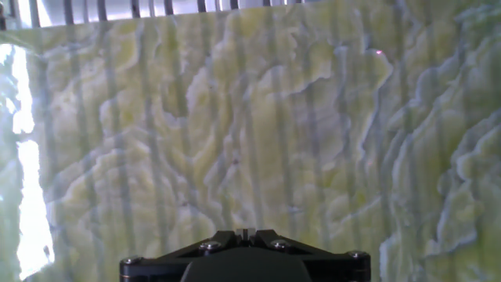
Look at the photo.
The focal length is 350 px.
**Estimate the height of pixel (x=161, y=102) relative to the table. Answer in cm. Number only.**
0.0

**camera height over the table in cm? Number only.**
44.0

